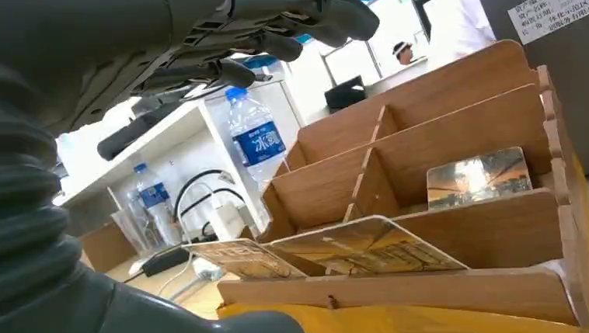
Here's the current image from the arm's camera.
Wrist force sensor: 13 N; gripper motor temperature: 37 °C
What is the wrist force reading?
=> 13 N
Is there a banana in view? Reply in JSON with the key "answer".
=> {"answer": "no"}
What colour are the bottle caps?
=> Blue
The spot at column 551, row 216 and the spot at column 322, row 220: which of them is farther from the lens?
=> That's the spot at column 322, row 220.
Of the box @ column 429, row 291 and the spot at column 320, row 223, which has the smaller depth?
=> That's the box @ column 429, row 291.
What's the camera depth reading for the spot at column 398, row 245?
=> 116 mm or so.
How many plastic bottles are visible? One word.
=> Two
